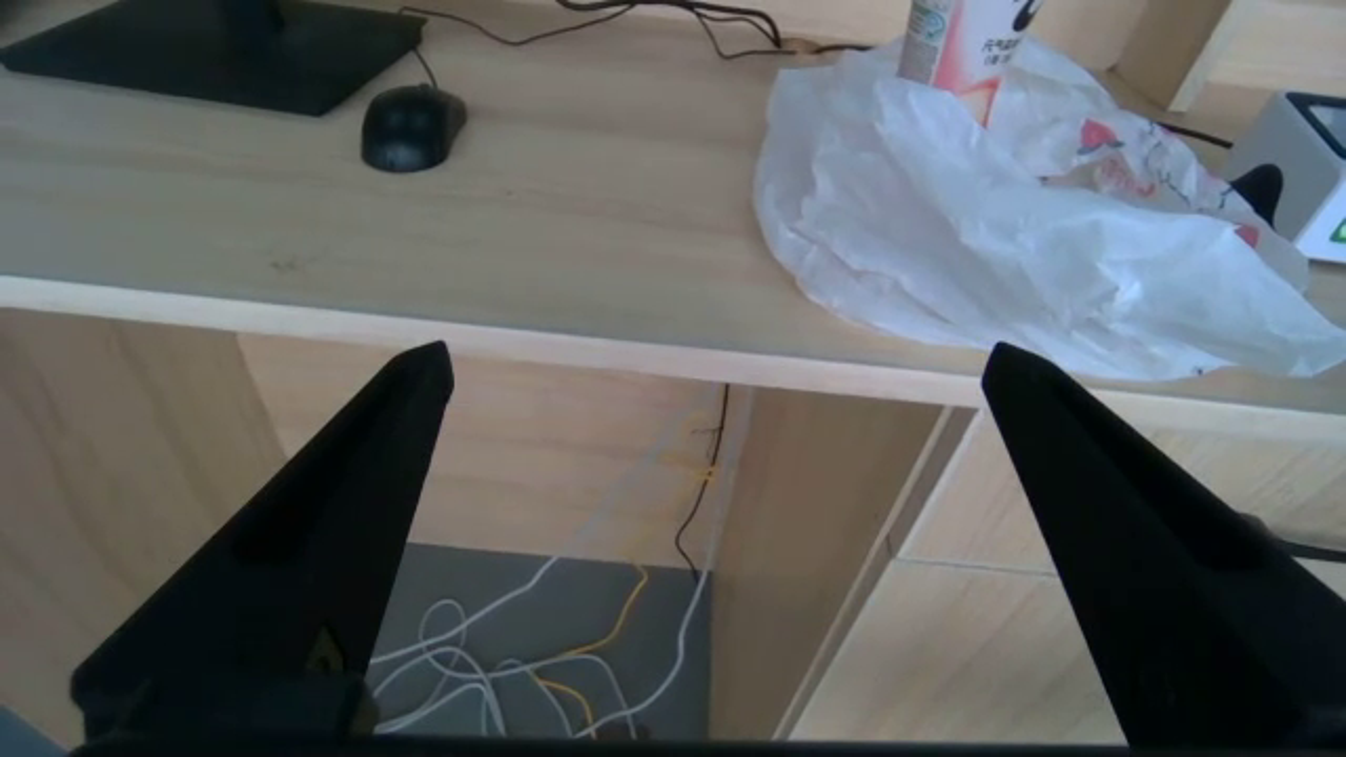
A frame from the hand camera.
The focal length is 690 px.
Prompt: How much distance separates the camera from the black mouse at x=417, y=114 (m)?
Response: 0.403 m.

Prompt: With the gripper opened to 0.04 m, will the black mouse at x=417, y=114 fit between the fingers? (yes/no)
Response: No.

